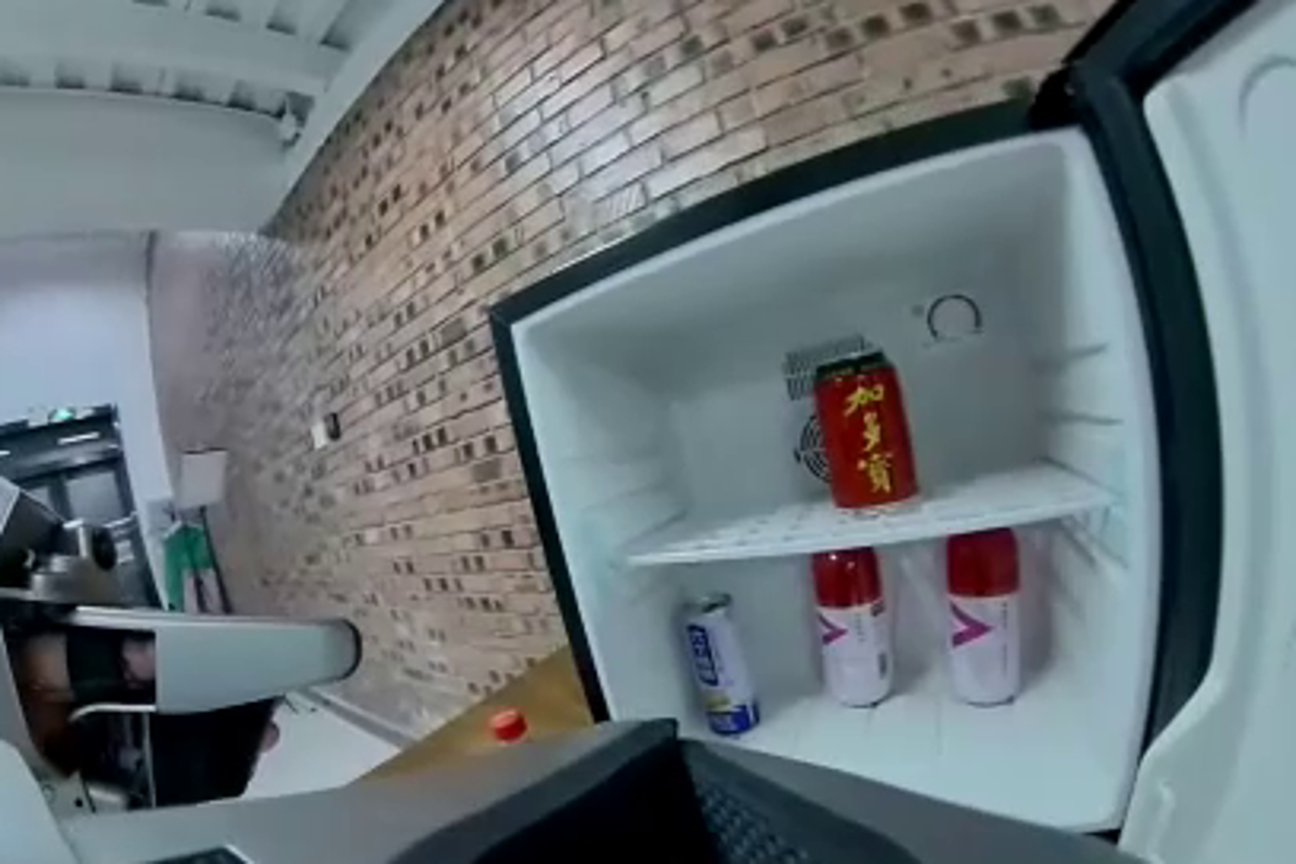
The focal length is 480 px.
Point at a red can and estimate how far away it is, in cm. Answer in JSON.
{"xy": [859, 401], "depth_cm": 32.3}
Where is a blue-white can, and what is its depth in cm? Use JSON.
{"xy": [713, 630], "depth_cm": 42.5}
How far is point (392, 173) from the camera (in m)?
1.127
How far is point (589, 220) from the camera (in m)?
0.877
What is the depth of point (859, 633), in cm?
41.7
